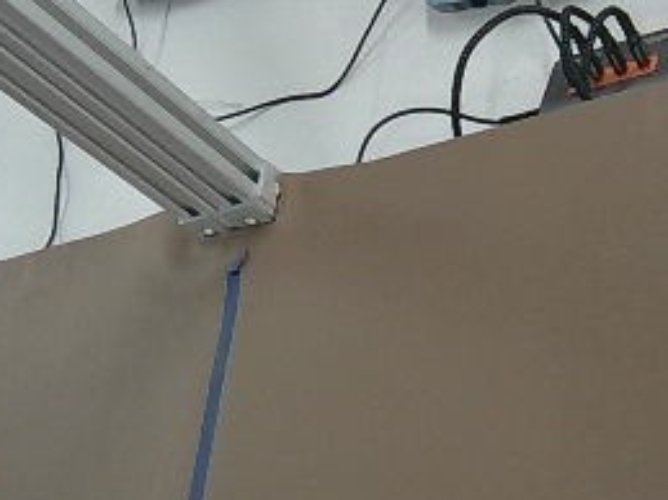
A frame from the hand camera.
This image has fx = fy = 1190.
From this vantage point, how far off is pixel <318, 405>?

about 63.8 cm

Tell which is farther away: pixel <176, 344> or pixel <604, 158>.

pixel <176, 344>

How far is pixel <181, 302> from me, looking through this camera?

about 74.1 cm

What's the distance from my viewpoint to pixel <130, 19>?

about 114.1 cm

